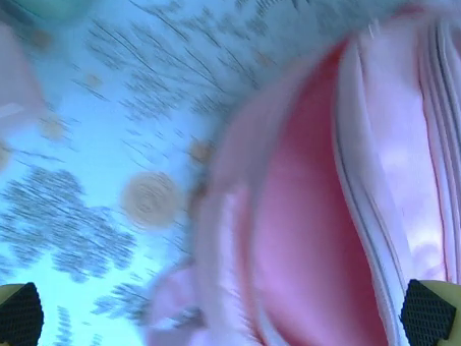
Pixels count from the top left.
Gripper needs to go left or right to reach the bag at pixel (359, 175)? right
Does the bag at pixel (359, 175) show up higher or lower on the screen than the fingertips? higher
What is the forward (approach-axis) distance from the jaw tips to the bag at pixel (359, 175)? ~10.0 cm
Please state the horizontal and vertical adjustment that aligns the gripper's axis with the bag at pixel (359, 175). right: 6.8 cm, down: 2.1 cm
